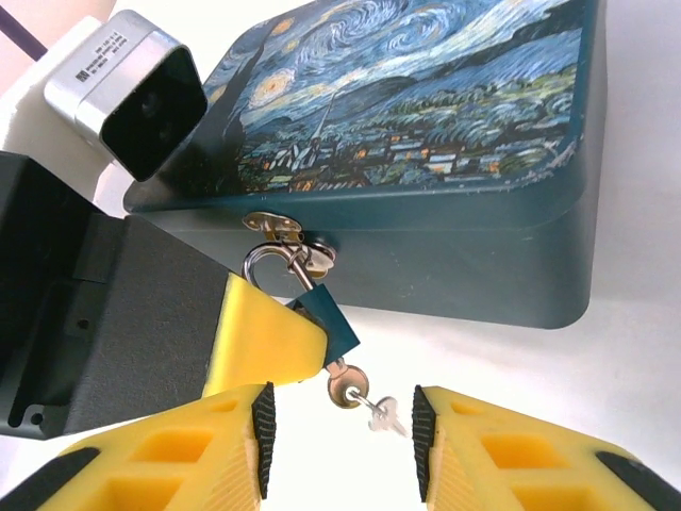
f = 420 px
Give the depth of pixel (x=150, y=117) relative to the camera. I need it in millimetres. 144
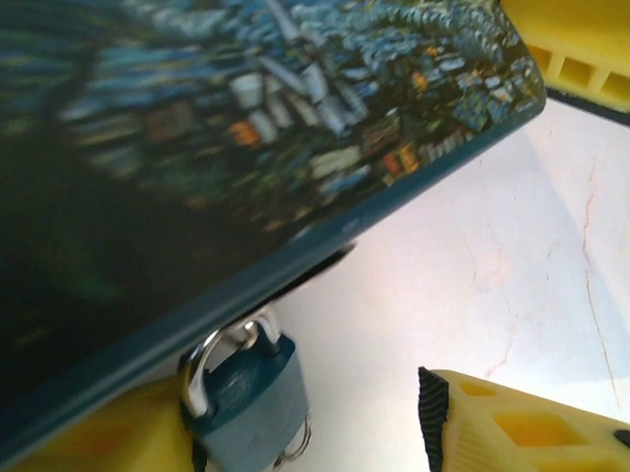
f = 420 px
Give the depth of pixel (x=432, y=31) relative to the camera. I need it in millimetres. 71
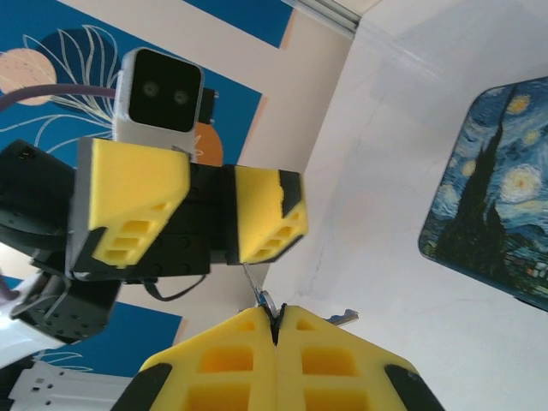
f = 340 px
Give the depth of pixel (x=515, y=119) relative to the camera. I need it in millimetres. 209
